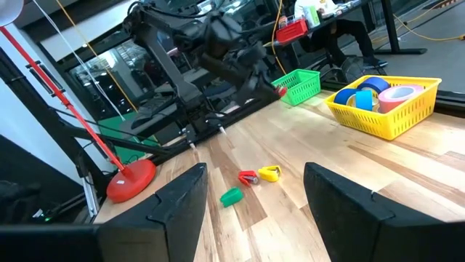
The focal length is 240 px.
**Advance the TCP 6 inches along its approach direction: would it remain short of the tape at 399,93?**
yes

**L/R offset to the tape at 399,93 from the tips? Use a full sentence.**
The off-center distance of the tape at 399,93 from the gripper centerline is 10.0 inches to the right.

